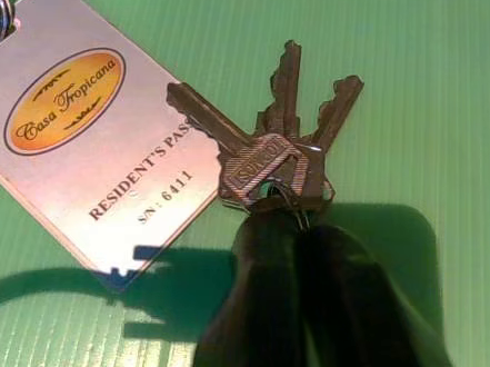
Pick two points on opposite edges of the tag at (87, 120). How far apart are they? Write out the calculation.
True size ≈ 5.0 cm
Endpoints: (14, 195), (150, 58)
Apparent size = √((150 − 14)² + (195 − 58)²) = 193 px
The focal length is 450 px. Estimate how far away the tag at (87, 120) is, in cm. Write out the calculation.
Distance = focal length × true size / apparent size = 450 × 5.0 / 193 = 11.7 cm
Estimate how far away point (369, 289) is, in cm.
7.7
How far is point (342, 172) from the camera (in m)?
0.114
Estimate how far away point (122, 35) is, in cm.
12.6
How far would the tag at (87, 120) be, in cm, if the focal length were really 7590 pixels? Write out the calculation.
Distance = focal length × true size / apparent size = 7590 × 5.0 / 193 = 196.6 cm
